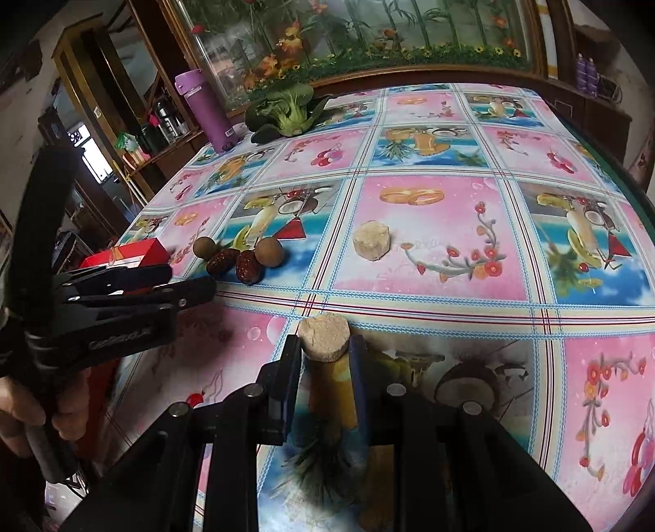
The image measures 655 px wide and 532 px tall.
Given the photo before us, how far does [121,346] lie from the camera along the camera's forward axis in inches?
3.29

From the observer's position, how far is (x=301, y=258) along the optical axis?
184 mm

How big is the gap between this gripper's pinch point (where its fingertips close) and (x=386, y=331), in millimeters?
33

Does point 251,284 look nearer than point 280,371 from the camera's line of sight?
No

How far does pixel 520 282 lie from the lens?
4.64 inches

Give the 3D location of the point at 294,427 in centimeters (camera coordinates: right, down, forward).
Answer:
(-1.5, 7.6, 11.0)

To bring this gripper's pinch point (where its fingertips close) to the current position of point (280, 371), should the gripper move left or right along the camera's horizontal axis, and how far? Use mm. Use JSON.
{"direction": "left", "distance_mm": 18}

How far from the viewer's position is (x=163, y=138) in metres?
1.31

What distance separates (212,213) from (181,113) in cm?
151.9

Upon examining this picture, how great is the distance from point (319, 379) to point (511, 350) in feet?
0.33

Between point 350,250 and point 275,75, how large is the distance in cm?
134.2

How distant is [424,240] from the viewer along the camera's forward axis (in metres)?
0.16

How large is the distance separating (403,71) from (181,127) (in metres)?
1.42

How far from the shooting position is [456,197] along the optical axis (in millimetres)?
176

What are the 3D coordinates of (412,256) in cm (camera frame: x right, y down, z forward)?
(5.6, -1.3, 15.5)

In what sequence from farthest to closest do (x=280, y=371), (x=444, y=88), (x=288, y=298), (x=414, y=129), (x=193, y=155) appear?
(x=193, y=155), (x=444, y=88), (x=414, y=129), (x=288, y=298), (x=280, y=371)

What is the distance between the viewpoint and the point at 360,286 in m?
0.15

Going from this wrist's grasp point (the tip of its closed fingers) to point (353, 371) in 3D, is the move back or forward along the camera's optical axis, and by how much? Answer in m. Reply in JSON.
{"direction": "back", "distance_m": 0.033}

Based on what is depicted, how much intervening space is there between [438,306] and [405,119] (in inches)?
12.35

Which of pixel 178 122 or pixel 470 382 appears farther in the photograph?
pixel 178 122

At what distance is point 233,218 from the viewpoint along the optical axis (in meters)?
0.26

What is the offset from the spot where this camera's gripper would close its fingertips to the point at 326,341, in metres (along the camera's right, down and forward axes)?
(0.000, -0.004, -0.006)

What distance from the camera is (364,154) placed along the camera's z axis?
0.26 m

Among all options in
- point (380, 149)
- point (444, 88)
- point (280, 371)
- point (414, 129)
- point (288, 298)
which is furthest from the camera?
point (444, 88)

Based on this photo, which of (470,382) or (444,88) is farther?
(444,88)

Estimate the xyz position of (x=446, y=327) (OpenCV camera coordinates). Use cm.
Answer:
(6.4, 2.6, 12.0)

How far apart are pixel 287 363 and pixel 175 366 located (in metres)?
0.12
